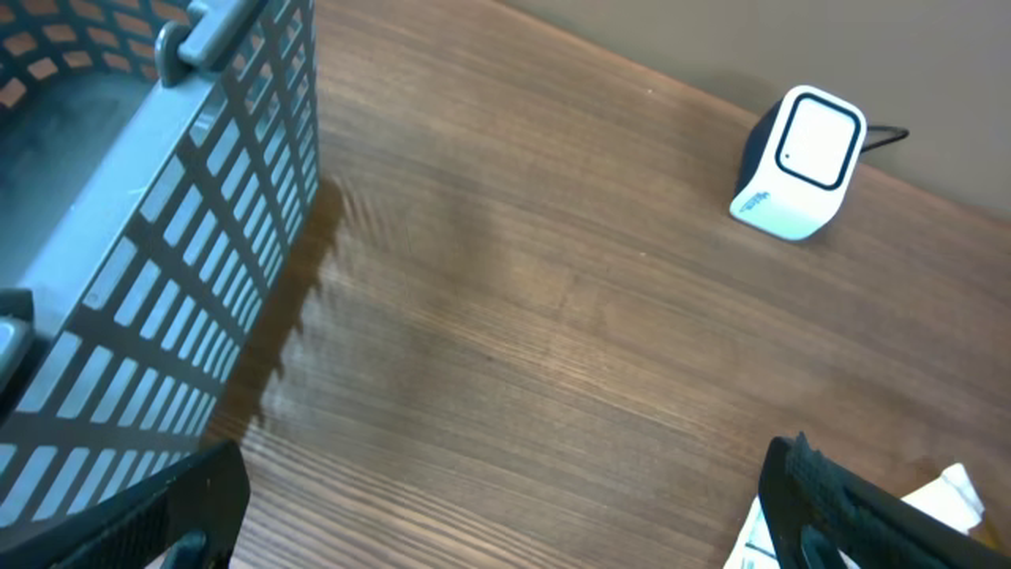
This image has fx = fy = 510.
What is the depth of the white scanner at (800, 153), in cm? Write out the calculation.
Actual size ≈ 14.1 cm
Edge pixels: (771, 232), (824, 91)
Size in the image = √((824 − 771)² + (232 − 91)²) = 151 px
Distance = focal length × actual size / size in the image = 510 × 14.1 / 151 = 47.6 cm
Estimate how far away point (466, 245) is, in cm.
46.5
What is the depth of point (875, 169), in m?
0.60
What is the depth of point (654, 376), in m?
0.46
